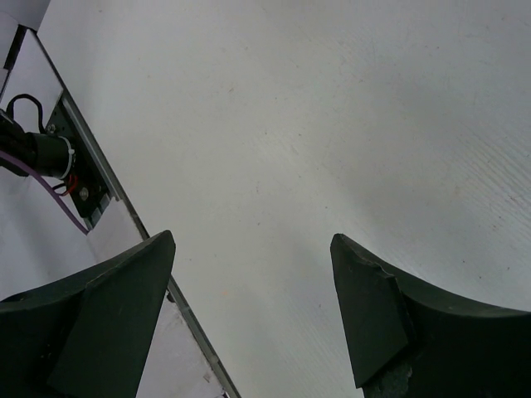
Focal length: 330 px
Depth-wise, along the approach, the metal rail at (101, 162) lies in front of the fingers by 25.9 cm.
Seen from the wrist camera, the metal rail at (101, 162) is offset from the fingertips by 23.4 cm left.
